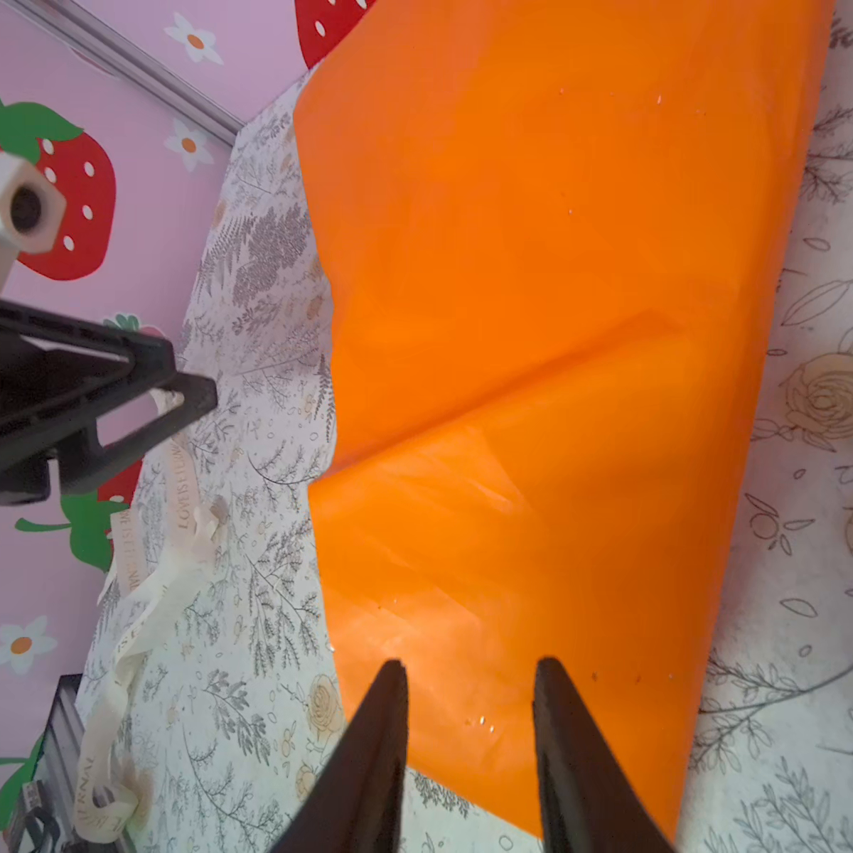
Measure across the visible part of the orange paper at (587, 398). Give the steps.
Physical size ≈ 16.1 cm
Endpoints: (333, 349), (748, 429)
Size in the image = sqrt((748 - 333)^2 + (429 - 349)^2) = 423 px
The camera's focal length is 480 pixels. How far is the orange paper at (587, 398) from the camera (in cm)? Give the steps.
Depth = focal length * physical size / size in the image = 480 * 16.1 / 423 = 18.3 cm
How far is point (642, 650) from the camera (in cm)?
13.7
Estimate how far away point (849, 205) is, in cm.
16.0
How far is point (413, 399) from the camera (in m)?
0.178
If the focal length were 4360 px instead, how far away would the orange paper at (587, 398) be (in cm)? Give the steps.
Depth = focal length * physical size / size in the image = 4360 * 16.1 / 423 = 165.9 cm
